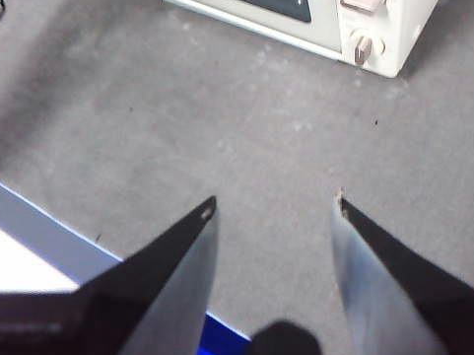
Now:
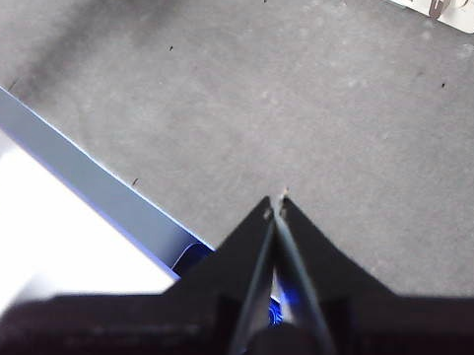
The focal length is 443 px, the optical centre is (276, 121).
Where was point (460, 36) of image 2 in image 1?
[386, 81]
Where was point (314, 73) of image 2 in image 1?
[264, 121]
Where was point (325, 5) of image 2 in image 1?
[270, 63]
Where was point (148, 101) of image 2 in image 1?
[110, 160]
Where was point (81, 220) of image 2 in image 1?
[44, 282]
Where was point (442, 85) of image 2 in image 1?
[376, 122]
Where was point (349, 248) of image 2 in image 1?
[308, 277]
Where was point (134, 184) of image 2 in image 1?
[97, 240]
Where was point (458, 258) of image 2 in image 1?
hidden
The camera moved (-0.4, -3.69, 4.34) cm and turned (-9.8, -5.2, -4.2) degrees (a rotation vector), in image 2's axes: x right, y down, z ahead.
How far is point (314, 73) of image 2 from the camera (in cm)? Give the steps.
Match in image 1: (264, 121)
Lens distortion: small
Corrected for the turn = (264, 121) rotated by (9.8, 5.2, 4.2) degrees = (307, 45)
Shift in y = 45 - 73 = -28 px
Pixels from centre = 45 - 121 = -76 px
Depth = (focal length * move down - pixels from centre * move ahead) / shift = (443 * (-3.69) - (-76) * 4.34) / (-28) = (-1634.67 - (-329.84)) / (-28) = -1304.83 / (-28) = 46.6 cm
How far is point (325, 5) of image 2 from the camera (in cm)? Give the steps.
Match in image 1: (270, 63)
Lens distortion: small
Corrected for the turn = (270, 63) rotated by (9.8, 5.2, 4.2) degrees = (318, -16)
Shift in y = -16 - 5 = -21 px
Pixels from centre = -16 - 121 = -137 px
Depth = (focal length * move down - pixels from centre * move ahead) / shift = (443 * (-3.69) - (-137) * 4.34) / (-21) = (-1634.67 - (-594.58)) / (-21) = -1040.09 / (-21) = 49.5 cm
